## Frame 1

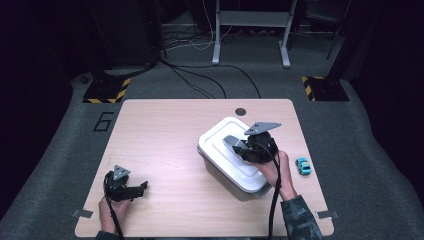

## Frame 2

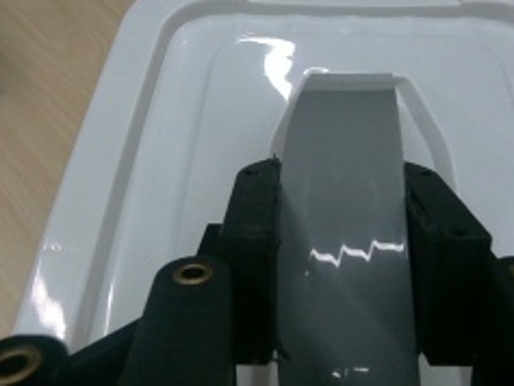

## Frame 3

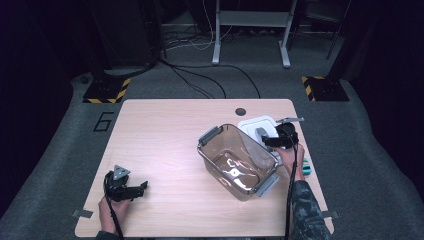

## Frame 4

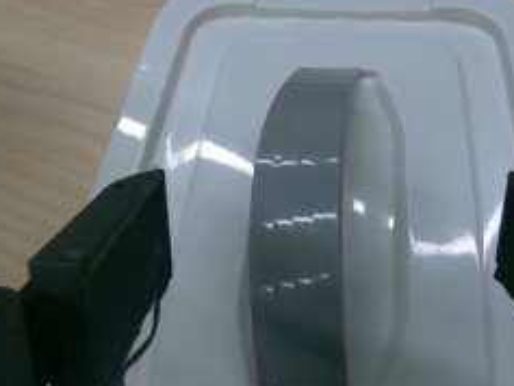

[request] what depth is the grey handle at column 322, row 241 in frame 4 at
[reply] 119 millimeters
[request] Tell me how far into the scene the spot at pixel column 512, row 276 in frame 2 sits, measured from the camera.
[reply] 67 millimeters
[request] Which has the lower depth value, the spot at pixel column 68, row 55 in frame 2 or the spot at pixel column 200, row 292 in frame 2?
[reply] the spot at pixel column 200, row 292 in frame 2
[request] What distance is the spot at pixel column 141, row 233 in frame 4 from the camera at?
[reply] 84 millimeters
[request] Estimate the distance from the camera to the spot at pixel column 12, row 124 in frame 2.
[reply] 360 millimeters
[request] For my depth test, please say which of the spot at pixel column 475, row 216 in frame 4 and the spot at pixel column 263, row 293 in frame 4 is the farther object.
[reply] the spot at pixel column 475, row 216 in frame 4
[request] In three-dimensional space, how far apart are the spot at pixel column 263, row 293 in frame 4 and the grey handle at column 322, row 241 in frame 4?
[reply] 20 millimeters
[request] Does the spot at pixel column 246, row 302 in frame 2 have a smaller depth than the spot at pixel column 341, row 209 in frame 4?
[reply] yes
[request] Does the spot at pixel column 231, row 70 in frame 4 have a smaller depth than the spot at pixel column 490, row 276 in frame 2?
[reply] no
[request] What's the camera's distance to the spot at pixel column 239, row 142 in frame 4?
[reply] 180 millimeters
